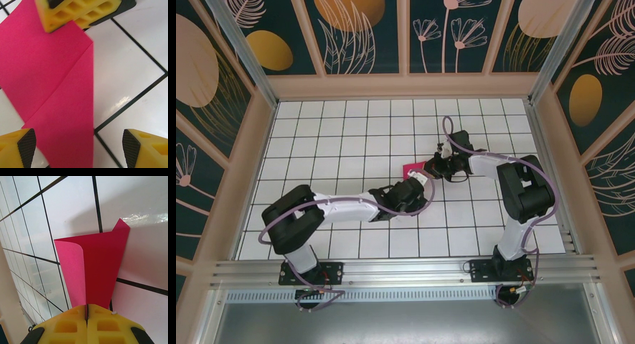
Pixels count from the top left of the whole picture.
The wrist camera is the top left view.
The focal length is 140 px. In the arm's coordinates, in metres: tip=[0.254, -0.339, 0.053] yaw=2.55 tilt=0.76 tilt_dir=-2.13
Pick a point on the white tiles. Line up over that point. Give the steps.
White tiles: at (140, 69)
Going straight down, the gripper lands at: (80, 133)
Error right in the image ≈ 0.066 m
Error up in the image ≈ 0.065 m
Image right, in the arm's axes = (cos(yaw), sin(yaw)) = (cos(2.55), sin(2.55)) = (-0.830, 0.558)
Image up, in the arm's axes = (-sin(yaw), cos(yaw)) = (-0.558, -0.830)
Move = error right × image right + error up × image up = 0.066 × (-0.830, 0.558) + 0.065 × (-0.558, -0.830) = (-0.091, -0.017) m
Target = tip + move = (0.254, -0.339) + (-0.091, -0.017) = (0.163, -0.356) m
Distance to move = √((-0.091)² + (-0.017)²) = 0.093 m
Lined up before moving (within 0.02 m)? 0.093 ≥ 0.02, so no
